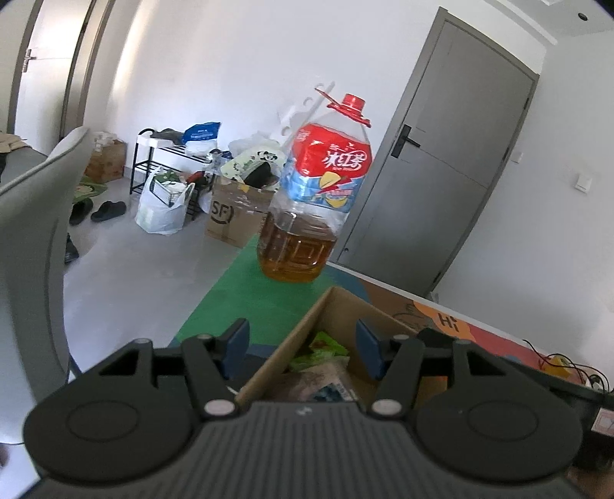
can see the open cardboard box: true
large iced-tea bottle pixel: column 316, row 208
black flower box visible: false
